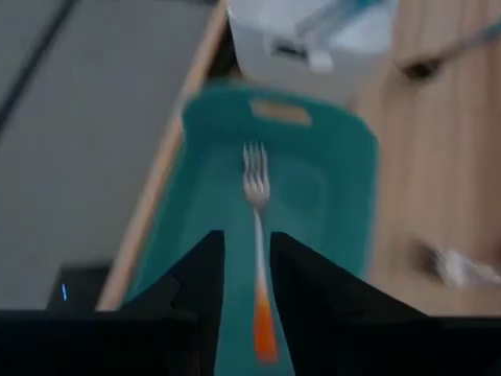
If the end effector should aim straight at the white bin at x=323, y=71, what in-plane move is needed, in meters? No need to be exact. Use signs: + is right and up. (0.08, 0.05)
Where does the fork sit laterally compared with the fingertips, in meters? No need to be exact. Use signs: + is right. 0.02
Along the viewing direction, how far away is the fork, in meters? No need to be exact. 0.30
